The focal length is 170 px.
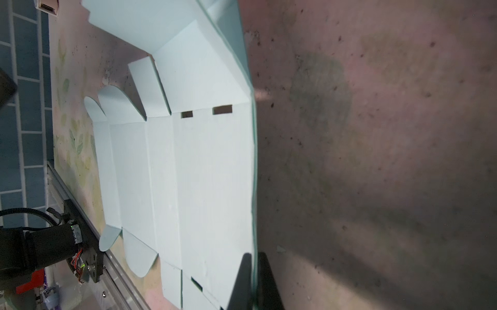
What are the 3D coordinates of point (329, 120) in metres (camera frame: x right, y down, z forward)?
(0.043, -0.022, 0.098)

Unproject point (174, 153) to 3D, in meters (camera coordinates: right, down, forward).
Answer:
(-0.068, -0.007, 0.152)

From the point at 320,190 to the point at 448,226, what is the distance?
0.178 feet

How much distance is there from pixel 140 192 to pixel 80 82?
0.263 m

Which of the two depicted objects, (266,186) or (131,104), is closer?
(266,186)

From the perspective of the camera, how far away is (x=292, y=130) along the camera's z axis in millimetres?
110

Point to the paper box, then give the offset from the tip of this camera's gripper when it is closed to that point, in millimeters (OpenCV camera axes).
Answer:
(189,174), offset (-51, -41, 49)

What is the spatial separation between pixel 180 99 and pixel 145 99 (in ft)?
0.200

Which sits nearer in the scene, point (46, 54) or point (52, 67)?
point (52, 67)

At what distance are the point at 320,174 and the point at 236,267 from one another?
85mm

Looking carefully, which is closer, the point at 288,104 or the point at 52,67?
the point at 288,104

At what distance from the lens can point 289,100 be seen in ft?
0.358

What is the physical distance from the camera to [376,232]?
90 millimetres

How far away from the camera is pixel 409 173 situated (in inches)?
3.21

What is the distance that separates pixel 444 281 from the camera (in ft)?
0.256

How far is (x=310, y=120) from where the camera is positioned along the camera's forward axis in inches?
4.09

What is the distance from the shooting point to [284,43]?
4.26 inches

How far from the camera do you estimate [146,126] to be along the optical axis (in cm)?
17.6
